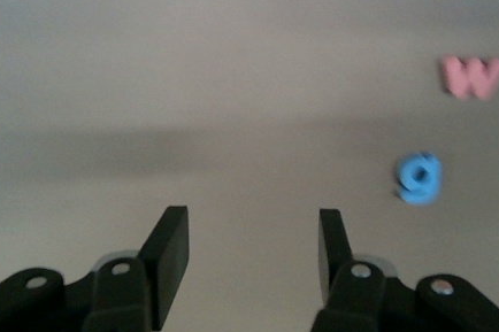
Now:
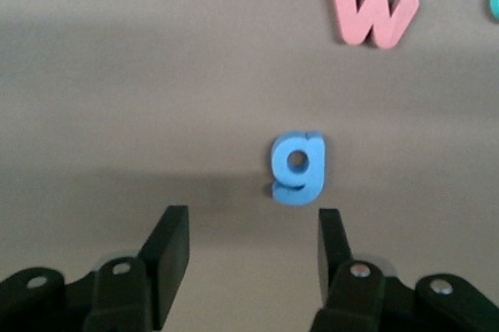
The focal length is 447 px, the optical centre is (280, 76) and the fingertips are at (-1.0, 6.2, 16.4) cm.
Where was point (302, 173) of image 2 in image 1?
[422, 183]
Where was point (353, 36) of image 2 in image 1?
[460, 90]
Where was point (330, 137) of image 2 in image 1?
[443, 158]
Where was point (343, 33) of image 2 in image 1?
[453, 89]
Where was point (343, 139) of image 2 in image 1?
[451, 160]
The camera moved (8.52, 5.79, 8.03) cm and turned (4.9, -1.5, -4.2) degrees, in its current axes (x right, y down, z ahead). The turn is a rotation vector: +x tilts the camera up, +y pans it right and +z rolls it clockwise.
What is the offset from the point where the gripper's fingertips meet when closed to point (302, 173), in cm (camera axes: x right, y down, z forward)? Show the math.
Same point in image 1: (422, 183)
Lens distortion: small
With the camera's turn undone = (422, 183) rotated by (-4.9, 1.5, 4.2) degrees = (429, 236)
Disparity in x = 429 - 302 = 127 px
Pixels from centre = 429 - 280 = 149 px
Depth = (focal length × move right - pixels from centre × move ahead) / disparity = (447 × 8.52 - 149 × 8.03) / 127 = (3808.44 - 1196.47) / 127 = 2611.97 / 127 = 20.6 cm
Right of the camera = (x - centre x) × depth / focal length = (302 - 280) × 20.6 / 447 = 1.0 cm
Down from the camera = (y - centre y) × depth / focal length = (173 - 76) × 20.6 / 447 = 4.5 cm
From the fingertips = (right, down, depth) - fingertips = (1.0, 4.5, 20.6) - (-1.0, 6.2, 16.4) = (2.0, -1.7, 4.2) cm
Would the fingertips close on that exact spot? no
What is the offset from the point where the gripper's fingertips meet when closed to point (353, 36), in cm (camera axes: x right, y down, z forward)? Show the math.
Same point in image 1: (460, 90)
Lens distortion: small
With the camera's turn undone = (460, 90) rotated by (-4.9, 1.5, 4.2) degrees = (472, 143)
Disparity in x = 472 - 353 = 119 px
Pixels from centre = 472 - 280 = 192 px
Depth = (focal length × move right - pixels from centre × move ahead) / disparity = (447 × 8.52 - 192 × 8.03) / 119 = (3808.44 - 1541.76) / 119 = 2266.68 / 119 = 19.0 cm
Right of the camera = (x - centre x) × depth / focal length = (353 - 280) × 19.0 / 447 = 3.1 cm
Down from the camera = (y - centre y) × depth / focal length = (36 - 76) × 19.0 / 447 = -1.7 cm
From the fingertips = (right, down, depth) - fingertips = (3.1, -1.7, 19.0) - (-1.0, 6.2, 16.4) = (4.1, -7.9, 2.6) cm
Would the fingertips close on that exact spot? no
